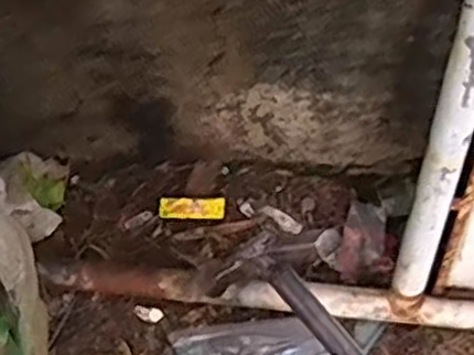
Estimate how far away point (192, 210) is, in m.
1.571
